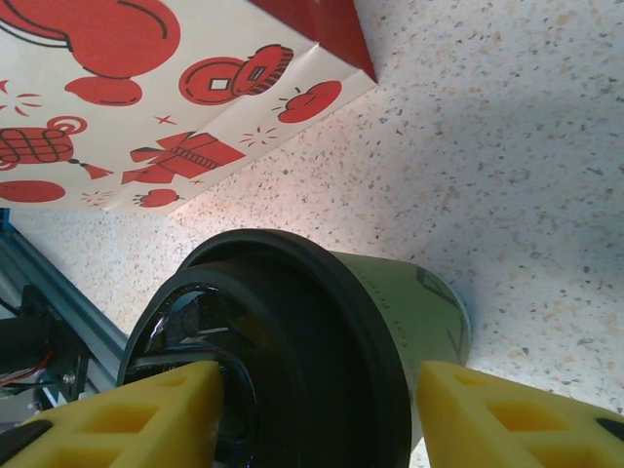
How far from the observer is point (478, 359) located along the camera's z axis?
0.553 feet

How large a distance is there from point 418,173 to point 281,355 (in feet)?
0.449

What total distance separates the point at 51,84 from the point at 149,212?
0.170 meters

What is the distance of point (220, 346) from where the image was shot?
0.091 m

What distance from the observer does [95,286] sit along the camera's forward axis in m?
0.405

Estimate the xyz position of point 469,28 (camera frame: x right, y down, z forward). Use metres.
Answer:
(0.072, -0.096, 0.173)

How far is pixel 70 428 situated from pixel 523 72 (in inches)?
7.49

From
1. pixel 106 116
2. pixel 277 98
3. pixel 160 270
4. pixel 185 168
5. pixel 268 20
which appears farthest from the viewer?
pixel 160 270

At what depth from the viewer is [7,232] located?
23.25 inches

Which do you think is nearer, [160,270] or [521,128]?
[521,128]

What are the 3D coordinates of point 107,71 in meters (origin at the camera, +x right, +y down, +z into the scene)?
(-0.079, -0.064, 0.145)

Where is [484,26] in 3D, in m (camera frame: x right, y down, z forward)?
(0.077, -0.095, 0.170)

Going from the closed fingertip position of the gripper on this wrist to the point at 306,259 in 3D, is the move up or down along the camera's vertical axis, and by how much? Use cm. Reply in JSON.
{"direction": "up", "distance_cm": 3.0}

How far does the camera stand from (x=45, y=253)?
19.59 inches

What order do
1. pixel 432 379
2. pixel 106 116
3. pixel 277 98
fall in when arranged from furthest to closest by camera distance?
pixel 277 98
pixel 106 116
pixel 432 379

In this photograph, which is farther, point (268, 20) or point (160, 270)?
point (160, 270)

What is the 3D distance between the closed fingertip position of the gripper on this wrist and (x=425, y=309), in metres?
0.048

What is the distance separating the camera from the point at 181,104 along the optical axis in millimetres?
177

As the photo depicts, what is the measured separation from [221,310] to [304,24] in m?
0.125

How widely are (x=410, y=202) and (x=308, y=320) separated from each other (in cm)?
12.5

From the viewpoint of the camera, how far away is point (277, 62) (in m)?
0.165

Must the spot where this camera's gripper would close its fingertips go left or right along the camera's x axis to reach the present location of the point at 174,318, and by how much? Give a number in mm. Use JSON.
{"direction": "left", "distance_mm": 40}

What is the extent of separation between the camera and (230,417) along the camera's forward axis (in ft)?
0.286

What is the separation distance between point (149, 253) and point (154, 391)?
0.289 metres

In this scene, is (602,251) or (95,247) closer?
(602,251)

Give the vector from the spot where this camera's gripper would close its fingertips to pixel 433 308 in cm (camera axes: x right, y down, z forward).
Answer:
(4.0, -1.0, 3.9)

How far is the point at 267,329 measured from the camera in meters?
0.079
